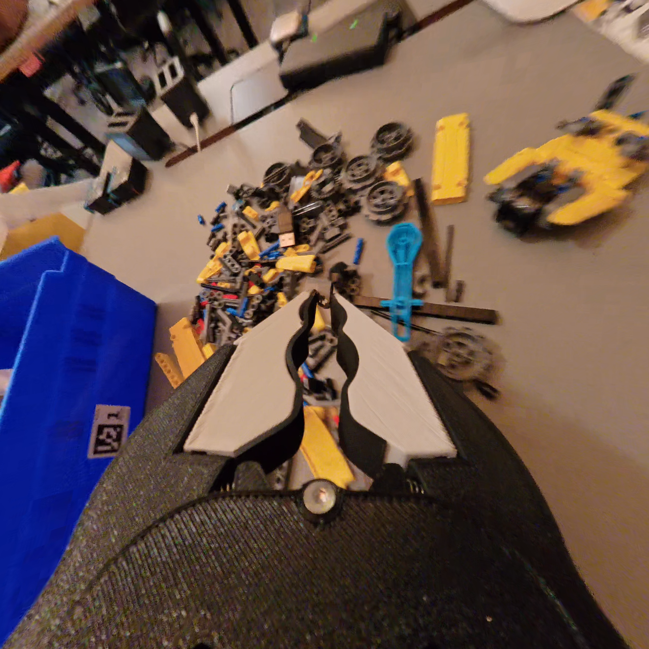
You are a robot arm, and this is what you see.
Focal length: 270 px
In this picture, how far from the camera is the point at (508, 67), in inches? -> 9.6
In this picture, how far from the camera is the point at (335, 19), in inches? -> 14.7
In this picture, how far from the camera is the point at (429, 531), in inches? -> 1.9
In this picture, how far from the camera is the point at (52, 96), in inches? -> 127.6
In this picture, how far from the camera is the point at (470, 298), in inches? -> 7.6
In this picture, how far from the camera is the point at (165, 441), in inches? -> 2.6
